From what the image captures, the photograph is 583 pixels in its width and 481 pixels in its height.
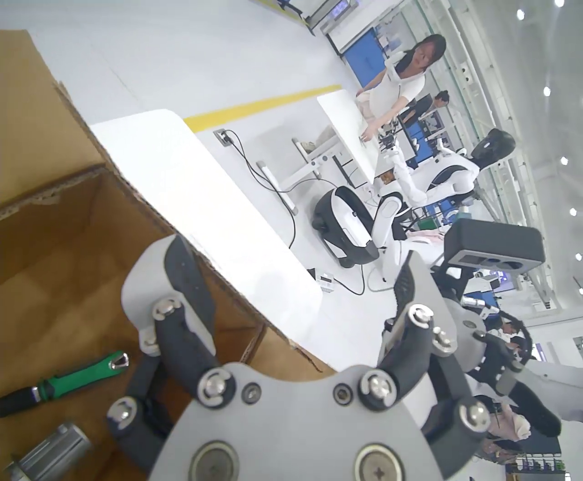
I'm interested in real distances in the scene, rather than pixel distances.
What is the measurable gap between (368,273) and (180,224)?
89.41 inches

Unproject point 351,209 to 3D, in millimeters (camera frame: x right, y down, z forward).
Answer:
(451, -252, 1794)

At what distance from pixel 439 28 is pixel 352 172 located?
6379 mm

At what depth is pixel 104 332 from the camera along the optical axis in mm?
261

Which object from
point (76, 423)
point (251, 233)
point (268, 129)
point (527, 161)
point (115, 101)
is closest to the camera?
point (76, 423)

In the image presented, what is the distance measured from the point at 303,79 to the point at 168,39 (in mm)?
2099

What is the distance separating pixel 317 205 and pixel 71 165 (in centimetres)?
179.3

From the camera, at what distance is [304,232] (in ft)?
5.938

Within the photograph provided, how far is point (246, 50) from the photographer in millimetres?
2139

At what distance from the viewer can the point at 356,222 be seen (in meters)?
1.801

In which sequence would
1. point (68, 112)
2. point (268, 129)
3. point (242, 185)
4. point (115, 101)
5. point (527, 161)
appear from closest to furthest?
point (68, 112)
point (115, 101)
point (242, 185)
point (268, 129)
point (527, 161)

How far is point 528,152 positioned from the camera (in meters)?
5.447

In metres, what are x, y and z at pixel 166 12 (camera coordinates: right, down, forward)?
(-0.972, -1.688, 1.463)

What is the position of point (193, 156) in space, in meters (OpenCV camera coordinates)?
(-0.219, -0.179, 0.452)

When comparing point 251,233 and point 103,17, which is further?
point 103,17

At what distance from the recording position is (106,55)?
1029 millimetres

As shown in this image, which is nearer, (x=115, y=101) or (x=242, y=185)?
(x=115, y=101)

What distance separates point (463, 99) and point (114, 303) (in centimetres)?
871.8

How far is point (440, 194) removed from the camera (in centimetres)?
138.6

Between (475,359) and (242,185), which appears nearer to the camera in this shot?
(475,359)

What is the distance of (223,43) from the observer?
6.153ft

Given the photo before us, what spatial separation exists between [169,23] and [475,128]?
8018 millimetres

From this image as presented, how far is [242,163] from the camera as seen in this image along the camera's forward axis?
155.0 cm
